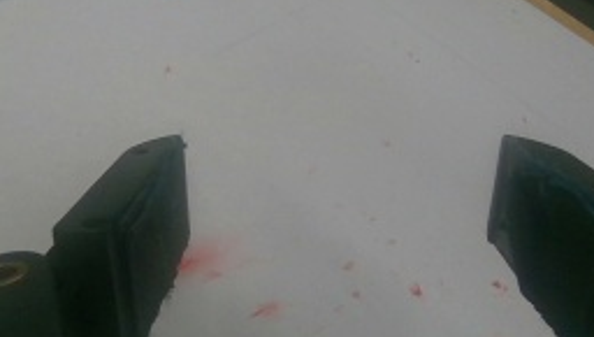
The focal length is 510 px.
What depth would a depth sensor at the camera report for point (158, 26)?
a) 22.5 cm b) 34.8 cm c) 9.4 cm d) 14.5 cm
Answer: a
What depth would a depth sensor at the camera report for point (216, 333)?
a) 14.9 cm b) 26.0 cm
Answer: a
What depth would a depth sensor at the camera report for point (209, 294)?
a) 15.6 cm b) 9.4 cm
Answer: a
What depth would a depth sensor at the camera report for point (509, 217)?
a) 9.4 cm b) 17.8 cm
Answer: a
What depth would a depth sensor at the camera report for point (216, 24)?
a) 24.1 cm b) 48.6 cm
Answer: a
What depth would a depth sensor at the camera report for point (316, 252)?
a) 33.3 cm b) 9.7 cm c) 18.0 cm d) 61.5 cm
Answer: c
